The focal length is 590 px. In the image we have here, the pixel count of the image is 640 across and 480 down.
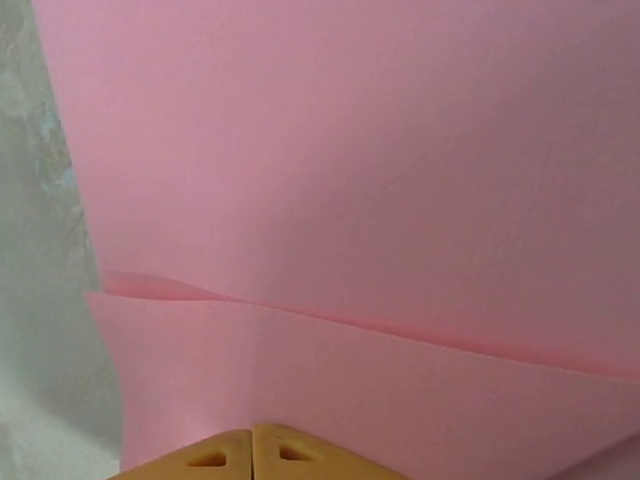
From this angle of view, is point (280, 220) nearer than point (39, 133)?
Yes

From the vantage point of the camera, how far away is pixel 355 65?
6.4 centimetres

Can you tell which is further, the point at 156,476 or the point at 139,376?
the point at 139,376

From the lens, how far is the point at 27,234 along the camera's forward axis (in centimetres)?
13.2

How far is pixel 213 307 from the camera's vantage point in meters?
0.09

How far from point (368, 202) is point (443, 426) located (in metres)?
0.03

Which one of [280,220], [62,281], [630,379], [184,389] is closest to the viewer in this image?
[630,379]

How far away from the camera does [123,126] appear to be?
9.4 cm

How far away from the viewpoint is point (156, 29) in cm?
8.2

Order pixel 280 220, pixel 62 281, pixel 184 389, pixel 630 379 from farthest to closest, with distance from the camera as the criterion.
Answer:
pixel 62 281
pixel 184 389
pixel 280 220
pixel 630 379

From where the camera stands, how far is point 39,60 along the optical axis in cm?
10.6

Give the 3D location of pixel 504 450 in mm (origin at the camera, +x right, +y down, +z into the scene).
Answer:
(19, 22, 65)

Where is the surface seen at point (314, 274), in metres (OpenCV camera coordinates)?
(-0.001, 0.004, 0.076)

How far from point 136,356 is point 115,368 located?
11 mm

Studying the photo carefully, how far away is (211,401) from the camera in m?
0.10

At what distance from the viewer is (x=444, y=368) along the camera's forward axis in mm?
67

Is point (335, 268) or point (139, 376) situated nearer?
point (335, 268)

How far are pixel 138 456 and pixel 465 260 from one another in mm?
93

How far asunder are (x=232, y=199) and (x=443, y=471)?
44 mm

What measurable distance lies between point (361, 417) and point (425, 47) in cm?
4.6

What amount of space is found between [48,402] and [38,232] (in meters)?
0.05

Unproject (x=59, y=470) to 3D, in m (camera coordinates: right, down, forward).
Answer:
(-0.075, 0.067, 0.162)

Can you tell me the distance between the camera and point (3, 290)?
6.01 inches
